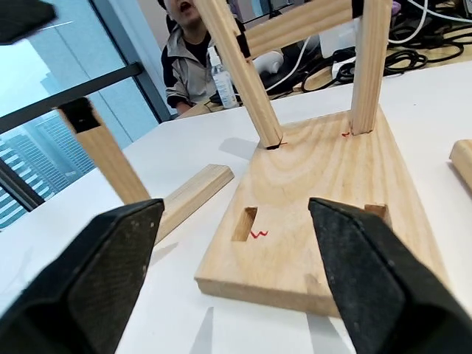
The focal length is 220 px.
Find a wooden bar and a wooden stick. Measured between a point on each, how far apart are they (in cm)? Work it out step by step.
Wooden bar: at (317, 16), depth ≈ 19.5 cm
Wooden stick: at (222, 26), depth ≈ 21.1 cm
Gap in the image plane ≈ 8.4 cm
Depth gap = 21.1 - 19.5 = 1.6 cm
Distance = √(gap in the image plane² + depth gap²) = √(8.4² + 1.6²) = 8.6 cm
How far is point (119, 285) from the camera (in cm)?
6.7
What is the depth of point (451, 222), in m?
0.144
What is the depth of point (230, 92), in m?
0.585
